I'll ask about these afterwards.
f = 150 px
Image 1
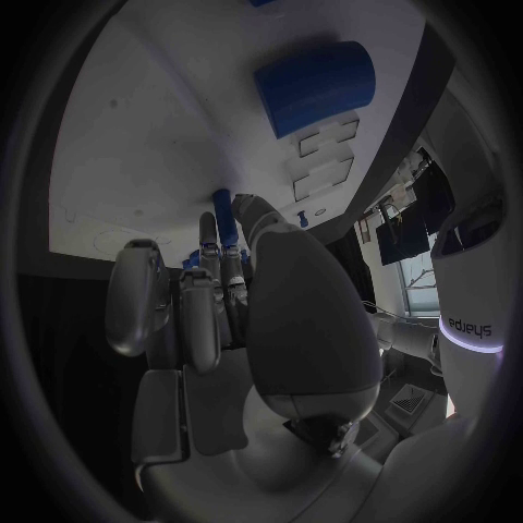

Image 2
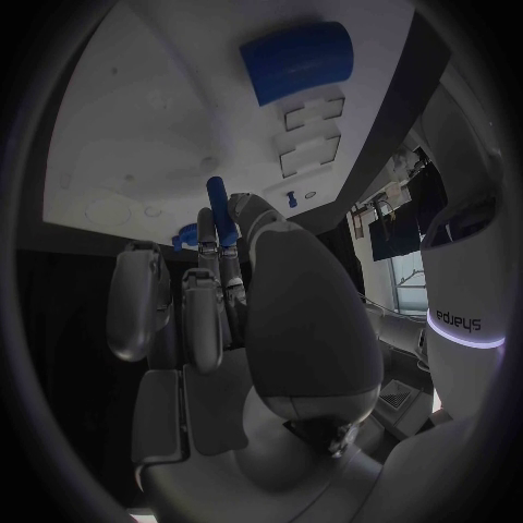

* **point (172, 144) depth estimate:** 9cm
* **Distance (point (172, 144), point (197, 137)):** 2cm
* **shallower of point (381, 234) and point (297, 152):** Point (297, 152)
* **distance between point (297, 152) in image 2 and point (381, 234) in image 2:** 155cm
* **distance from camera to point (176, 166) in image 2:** 11cm
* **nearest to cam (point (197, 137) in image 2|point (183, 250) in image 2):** Point (197, 137) in image 2
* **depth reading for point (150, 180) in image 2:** 11cm
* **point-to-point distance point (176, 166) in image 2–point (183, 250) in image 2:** 28cm
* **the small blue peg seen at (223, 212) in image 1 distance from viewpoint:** 12cm
